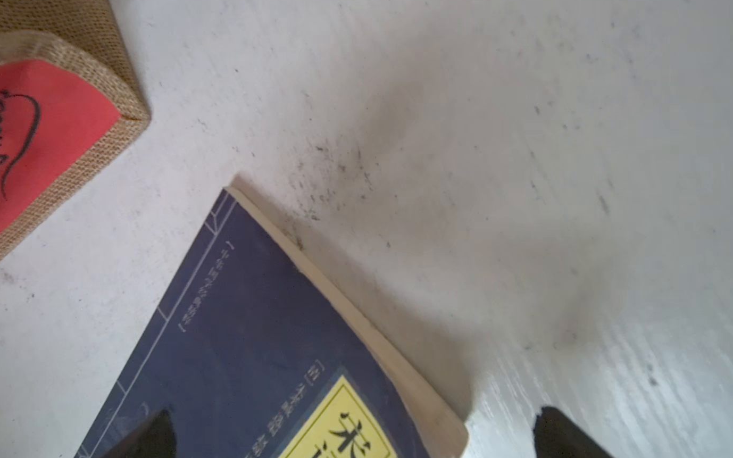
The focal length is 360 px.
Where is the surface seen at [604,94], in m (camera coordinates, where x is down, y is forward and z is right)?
(-0.039, 0.117, 0.074)

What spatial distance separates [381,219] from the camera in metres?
0.14

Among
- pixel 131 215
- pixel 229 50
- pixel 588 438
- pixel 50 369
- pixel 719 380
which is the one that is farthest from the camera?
pixel 50 369

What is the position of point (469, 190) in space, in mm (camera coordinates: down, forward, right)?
(-13, 131, 37)

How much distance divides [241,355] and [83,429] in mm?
132

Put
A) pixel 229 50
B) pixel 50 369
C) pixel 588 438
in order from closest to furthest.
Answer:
pixel 588 438 → pixel 229 50 → pixel 50 369

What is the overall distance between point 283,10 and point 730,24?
0.15 meters

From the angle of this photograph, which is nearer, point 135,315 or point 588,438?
point 588,438

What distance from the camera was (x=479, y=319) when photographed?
131 mm

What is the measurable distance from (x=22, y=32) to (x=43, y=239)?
13.1 cm

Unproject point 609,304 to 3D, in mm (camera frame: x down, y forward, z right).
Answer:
(22, 118, 77)

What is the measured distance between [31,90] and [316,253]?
0.14m

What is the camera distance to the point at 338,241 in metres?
0.15

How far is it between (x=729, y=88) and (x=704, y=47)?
0.042 ft

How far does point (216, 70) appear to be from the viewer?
0.540ft

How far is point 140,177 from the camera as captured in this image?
0.18 meters

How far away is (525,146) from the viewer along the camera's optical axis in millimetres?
124

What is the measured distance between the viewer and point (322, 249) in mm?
150

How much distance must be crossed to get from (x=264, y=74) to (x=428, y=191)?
8.8 centimetres

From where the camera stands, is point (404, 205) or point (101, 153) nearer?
point (404, 205)

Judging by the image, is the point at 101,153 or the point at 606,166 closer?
the point at 606,166

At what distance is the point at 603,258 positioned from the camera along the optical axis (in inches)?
4.66

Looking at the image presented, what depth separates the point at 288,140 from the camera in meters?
0.15
